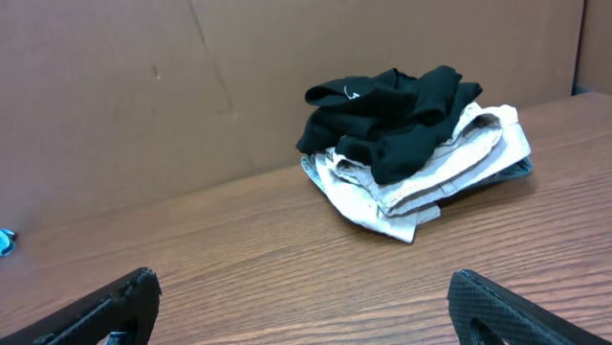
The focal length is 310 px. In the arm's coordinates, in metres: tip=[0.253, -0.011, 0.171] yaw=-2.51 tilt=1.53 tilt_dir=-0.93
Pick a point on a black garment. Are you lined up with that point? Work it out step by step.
Black garment: at (398, 118)
Where the gripper would land if it went straight down: below the image
Error right in the image ≈ 0.102 m
Error up in the image ≈ 0.310 m
Image right, in the arm's axes = (cos(yaw), sin(yaw)) = (cos(-2.51), sin(-2.51)) = (-0.807, -0.590)
Image up, in the arm's axes = (-sin(yaw), cos(yaw)) = (0.590, -0.807)
Move = error right × image right + error up × image up = 0.102 × (-0.807, -0.590) + 0.310 × (0.590, -0.807) = (0.101, -0.310) m
Goal = tip + move = (0.253, -0.011) + (0.101, -0.310) = (0.354, -0.321) m
Length of the move = √(0.101² + (-0.310)²) = 0.326 m
Lined up (within 0.02 m)? 0.326 ≥ 0.02, so no
